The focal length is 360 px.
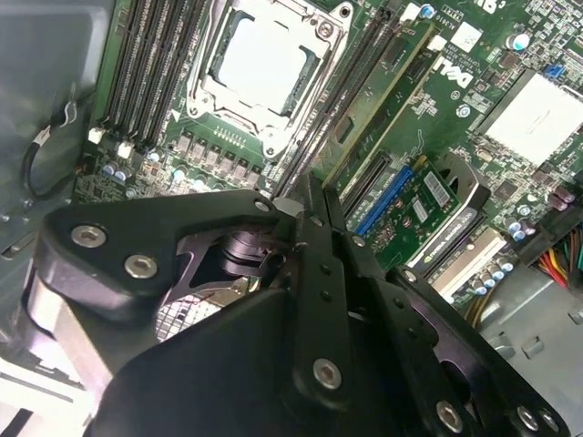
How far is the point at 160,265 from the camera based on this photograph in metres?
0.08

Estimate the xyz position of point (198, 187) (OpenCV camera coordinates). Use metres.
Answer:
(-0.066, -0.020, 0.259)

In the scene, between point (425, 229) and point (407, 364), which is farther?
point (425, 229)

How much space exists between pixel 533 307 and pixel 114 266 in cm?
27.9

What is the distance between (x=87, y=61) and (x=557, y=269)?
0.33 metres

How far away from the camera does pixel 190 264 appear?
10.0 centimetres

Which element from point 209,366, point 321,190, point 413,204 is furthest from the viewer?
point 413,204

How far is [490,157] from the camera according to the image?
9.13 inches

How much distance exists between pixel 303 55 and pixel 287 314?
0.560 feet

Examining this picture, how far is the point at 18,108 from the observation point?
0.18m

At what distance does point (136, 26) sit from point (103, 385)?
212 millimetres

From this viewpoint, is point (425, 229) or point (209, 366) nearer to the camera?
point (209, 366)

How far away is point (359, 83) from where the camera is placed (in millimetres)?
216

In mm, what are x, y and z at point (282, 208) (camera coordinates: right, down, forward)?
(-3, -3, 139)

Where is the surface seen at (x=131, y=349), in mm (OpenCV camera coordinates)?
(-30, 25, 67)

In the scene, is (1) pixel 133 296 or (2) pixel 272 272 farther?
(2) pixel 272 272

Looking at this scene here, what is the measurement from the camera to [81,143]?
0.25m

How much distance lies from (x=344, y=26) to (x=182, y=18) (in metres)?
0.09

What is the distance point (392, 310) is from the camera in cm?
9.2

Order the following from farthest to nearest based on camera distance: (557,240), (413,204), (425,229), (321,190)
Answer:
(557,240) → (413,204) → (425,229) → (321,190)

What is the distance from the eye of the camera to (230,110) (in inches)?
9.01

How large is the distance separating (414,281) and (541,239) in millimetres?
180

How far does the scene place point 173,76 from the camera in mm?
224
